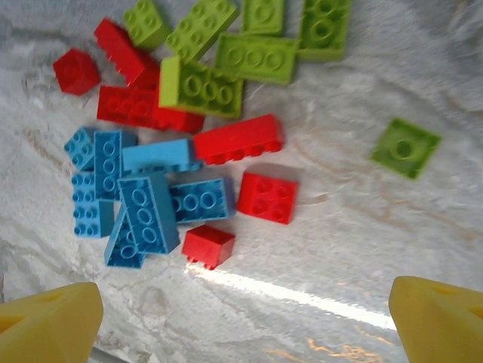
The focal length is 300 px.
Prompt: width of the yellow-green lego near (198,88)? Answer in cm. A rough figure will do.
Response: 3

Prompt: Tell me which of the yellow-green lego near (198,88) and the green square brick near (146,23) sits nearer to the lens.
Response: yellow-green lego

